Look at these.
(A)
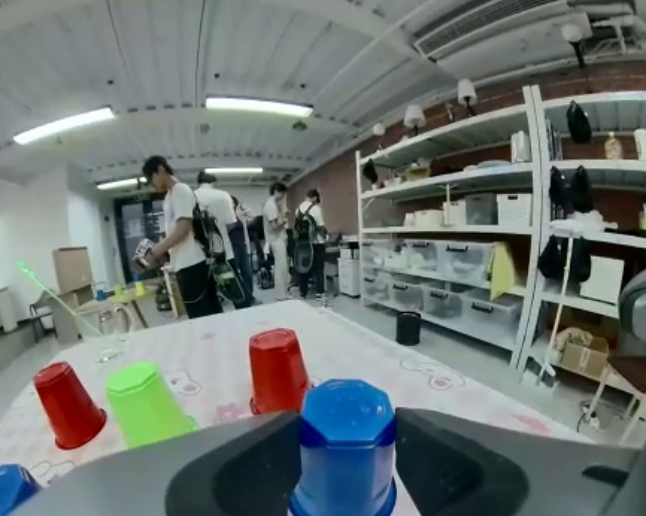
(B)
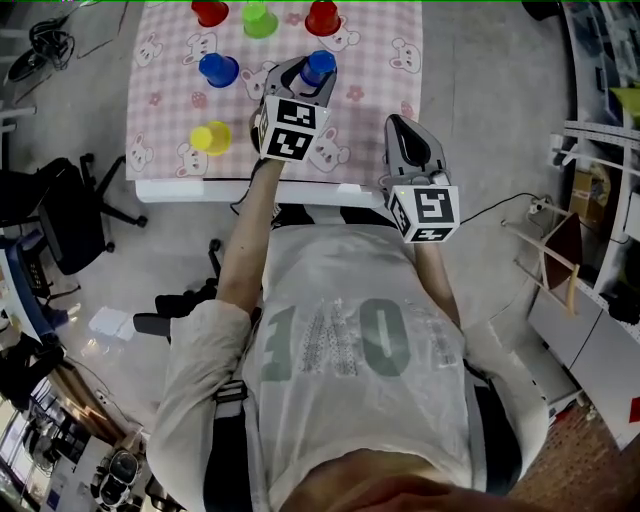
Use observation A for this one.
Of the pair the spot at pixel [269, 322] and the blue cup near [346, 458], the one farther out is the spot at pixel [269, 322].
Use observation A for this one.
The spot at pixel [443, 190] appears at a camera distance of 2.08 meters.
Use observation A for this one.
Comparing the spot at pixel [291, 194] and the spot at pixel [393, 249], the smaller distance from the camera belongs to the spot at pixel [393, 249].
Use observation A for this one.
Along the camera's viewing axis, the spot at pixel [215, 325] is 0.46 meters out.
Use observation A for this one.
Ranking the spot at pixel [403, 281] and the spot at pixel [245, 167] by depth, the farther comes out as the spot at pixel [245, 167].
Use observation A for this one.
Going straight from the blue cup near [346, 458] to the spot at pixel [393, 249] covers 2.47 meters.
